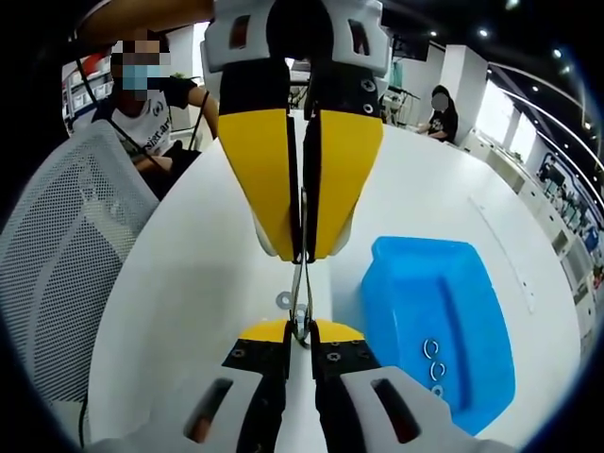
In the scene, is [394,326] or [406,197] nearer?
[394,326]

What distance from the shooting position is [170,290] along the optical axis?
14.5 cm

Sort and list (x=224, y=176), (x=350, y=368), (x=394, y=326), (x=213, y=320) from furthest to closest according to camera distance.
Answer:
(x=224, y=176) > (x=213, y=320) > (x=394, y=326) > (x=350, y=368)

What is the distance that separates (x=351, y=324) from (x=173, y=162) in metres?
0.76

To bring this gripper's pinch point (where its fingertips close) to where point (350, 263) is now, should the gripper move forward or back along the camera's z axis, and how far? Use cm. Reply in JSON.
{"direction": "forward", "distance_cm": 6.3}

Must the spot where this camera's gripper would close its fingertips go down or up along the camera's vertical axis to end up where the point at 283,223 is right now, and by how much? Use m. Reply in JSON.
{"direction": "up", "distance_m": 0.064}

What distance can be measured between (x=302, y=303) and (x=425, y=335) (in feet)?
0.38

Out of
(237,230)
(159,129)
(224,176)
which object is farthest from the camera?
(159,129)

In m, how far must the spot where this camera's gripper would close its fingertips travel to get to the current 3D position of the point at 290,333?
0.04

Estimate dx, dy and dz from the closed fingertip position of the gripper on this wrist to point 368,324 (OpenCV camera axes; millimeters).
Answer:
(47, 13, 16)

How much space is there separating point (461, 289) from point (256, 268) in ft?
0.68

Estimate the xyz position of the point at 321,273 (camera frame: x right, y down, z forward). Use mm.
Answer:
(15, 39, 178)

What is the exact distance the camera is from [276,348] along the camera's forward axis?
0.240 feet

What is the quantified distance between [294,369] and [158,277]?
14.8cm

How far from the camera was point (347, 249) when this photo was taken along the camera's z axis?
0.658ft

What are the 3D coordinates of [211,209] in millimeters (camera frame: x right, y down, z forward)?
(-112, -24, 222)

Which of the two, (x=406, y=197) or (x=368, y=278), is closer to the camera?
(x=368, y=278)

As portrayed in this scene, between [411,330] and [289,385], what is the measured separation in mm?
109

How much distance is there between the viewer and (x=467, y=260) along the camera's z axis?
0.15m

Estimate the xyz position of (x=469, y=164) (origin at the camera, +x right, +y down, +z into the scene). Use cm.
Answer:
(62.4, -24.8, 53.2)

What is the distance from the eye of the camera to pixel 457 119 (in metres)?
1.42

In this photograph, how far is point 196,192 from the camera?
0.24m

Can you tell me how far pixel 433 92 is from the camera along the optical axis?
142.4 cm

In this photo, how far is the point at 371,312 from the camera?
13.8 centimetres

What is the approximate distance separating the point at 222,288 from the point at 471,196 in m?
0.51

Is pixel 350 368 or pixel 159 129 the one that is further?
pixel 159 129

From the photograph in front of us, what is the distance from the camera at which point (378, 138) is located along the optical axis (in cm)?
5.4
